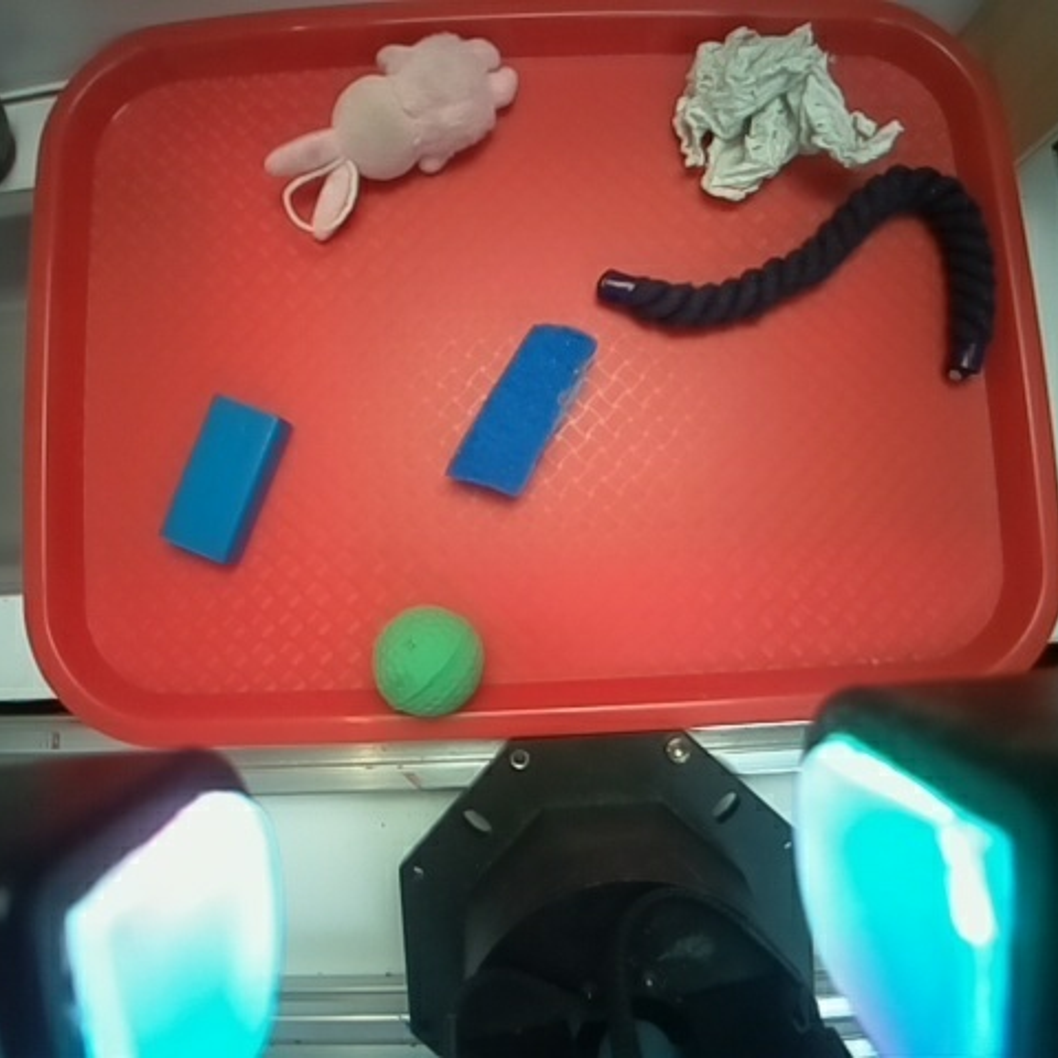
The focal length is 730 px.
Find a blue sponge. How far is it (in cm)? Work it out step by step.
Pixel: (519, 419)
Opposite edges: (481, 486), (567, 330)
Size in the image = √((567 − 481)² + (486 − 330)²) = 178 px
Physical size ≈ 7.0 cm
Distance = focal length × physical size ÷ size in the image = 730 × 7.0 ÷ 178 = 28.7 cm
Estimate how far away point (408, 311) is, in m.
0.304
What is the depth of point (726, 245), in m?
0.309
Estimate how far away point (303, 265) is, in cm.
30.5
